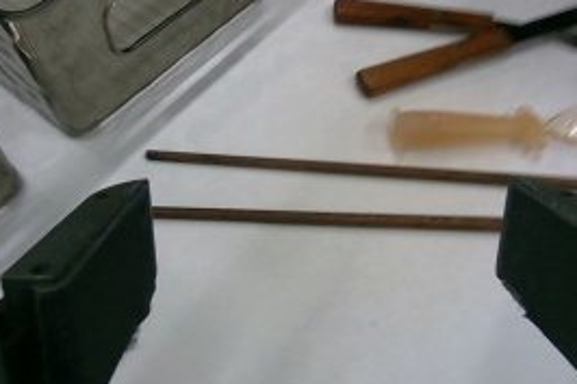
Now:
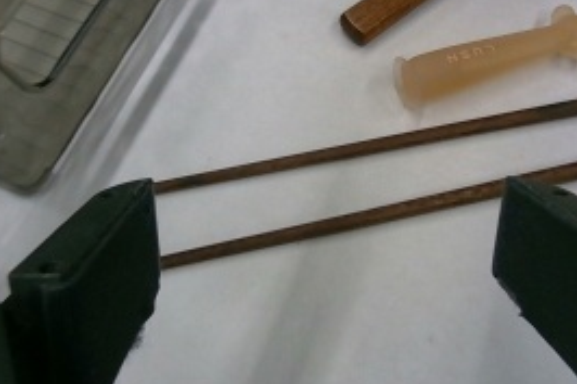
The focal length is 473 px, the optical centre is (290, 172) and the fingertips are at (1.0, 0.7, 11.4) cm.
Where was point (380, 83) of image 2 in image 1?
[376, 127]
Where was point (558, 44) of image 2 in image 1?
[516, 130]
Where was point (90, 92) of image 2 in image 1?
[148, 75]
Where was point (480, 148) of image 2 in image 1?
[443, 191]
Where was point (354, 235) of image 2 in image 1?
[330, 230]
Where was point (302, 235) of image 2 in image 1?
[289, 219]
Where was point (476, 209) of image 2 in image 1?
[428, 234]
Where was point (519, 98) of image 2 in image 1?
[481, 165]
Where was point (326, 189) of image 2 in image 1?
[316, 191]
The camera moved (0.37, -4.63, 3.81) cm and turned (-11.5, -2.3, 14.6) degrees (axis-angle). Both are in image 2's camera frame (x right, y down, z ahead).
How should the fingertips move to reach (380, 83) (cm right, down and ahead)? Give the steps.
In image 1: (376, 127)
Lens distortion: small
Corrected for the turn = (376, 127) rotated by (11.5, 2.3, -14.6) degrees = (373, 4)
Disparity in y = 4 - 83 = -79 px
Pixels from centre = 4 - 172 = -168 px
Depth = (focal length × move down - pixels from centre × move ahead) / disparity = (473 × (-4.63) - (-168) × 3.81) / (-79) = (-2189.99 - (-640.08)) / (-79) = -1549.91 / (-79) = 19.6 cm
Right of the camera = (x - centre x) × depth / focal length = (380 - 290) × 19.6 / 473 = 3.7 cm
Down from the camera = (y - centre y) × depth / focal length = (83 - 172) × 19.6 / 473 = -3.7 cm
From the fingertips = (right, down, depth) - fingertips = (3.7, -3.7, 19.6) - (1.0, 0.7, 11.4) = (2.7, -4.4, 8.2) cm
Is that point where the fingertips would close? no
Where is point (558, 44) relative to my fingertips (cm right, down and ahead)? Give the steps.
In image 1: (516, 130)
Lens distortion: small
Corrected for the turn = (516, 130) rotated by (11.5, 2.3, -14.6) degrees = (520, -33)
Disparity in y = -33 - 44 = -77 px
Pixels from centre = -33 - 172 = -205 px
Depth = (focal length × move down - pixels from centre × move ahead) / disparity = (473 × (-4.63) - (-205) × 3.81) / (-77) = (-2189.99 - (-781.05)) / (-77) = -1408.94 / (-77) = 18.3 cm
Right of the camera = (x - centre x) × depth / focal length = (558 - 290) × 18.3 / 473 = 10.4 cm
Down from the camera = (y - centre y) × depth / focal length = (44 - 172) × 18.3 / 473 = -5.0 cm
From the fingertips = (right, down, depth) - fingertips = (10.4, -5.0, 18.3) - (1.0, 0.7, 11.4) = (9.4, -5.7, 6.9) cm
Is that point where the fingertips would close? no
